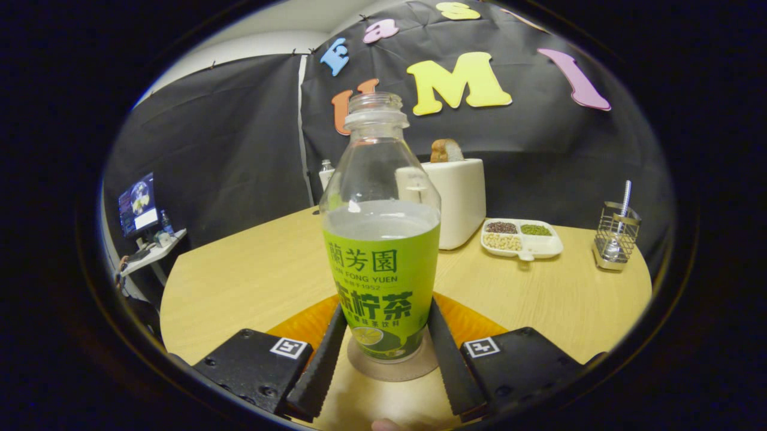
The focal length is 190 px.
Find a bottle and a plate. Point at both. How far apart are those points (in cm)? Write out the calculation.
Bottle: pixel (379, 202), depth ≈ 8.4 cm
Plate: pixel (541, 246), depth ≈ 23.9 cm
Difference across the image ≈ 26.2 cm
Depth difference = 23.9 - 8.4 = 15.5 cm
Total distance = sqrt(difference across the image^2 + depth difference^2) = sqrt(26.2^2 + 15.5^2) = 30.4 cm
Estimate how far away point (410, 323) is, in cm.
9.9
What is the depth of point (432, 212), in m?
0.092
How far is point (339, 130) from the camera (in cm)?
81.1
